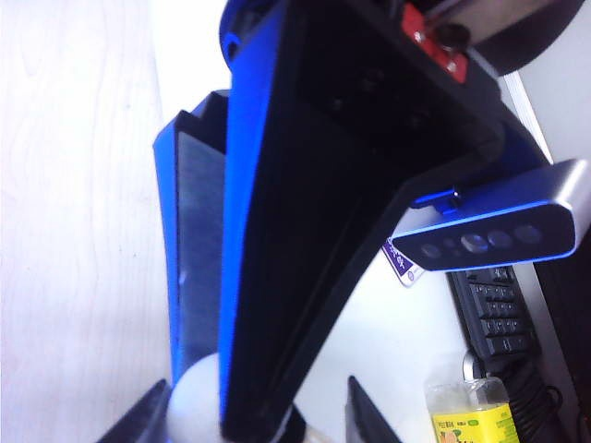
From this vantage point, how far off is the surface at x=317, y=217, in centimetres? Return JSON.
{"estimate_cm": 8.7}
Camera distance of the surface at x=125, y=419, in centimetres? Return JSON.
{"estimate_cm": 8.0}
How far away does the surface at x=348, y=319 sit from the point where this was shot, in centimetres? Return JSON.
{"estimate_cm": 36.1}
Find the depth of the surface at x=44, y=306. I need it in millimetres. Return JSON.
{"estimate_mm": 274}
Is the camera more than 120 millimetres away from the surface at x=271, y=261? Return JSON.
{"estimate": false}
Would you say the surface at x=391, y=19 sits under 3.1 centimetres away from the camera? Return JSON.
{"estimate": false}
